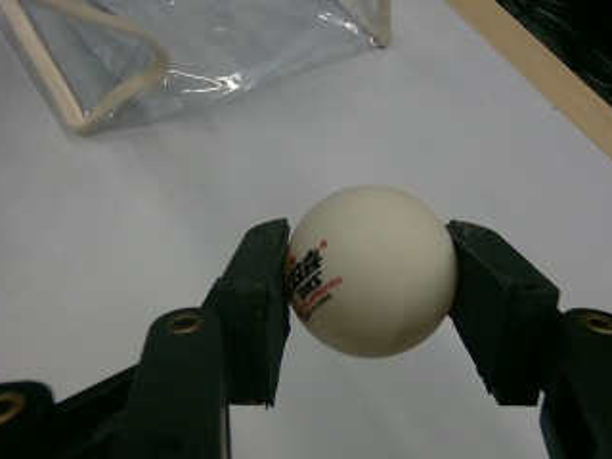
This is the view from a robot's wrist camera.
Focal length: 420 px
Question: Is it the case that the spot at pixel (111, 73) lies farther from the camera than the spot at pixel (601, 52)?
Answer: Nope

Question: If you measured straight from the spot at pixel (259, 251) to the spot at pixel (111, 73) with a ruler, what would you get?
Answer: 25.3 centimetres

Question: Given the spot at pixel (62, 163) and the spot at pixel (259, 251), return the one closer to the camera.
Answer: The spot at pixel (259, 251)

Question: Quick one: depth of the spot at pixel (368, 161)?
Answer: 28.4 centimetres

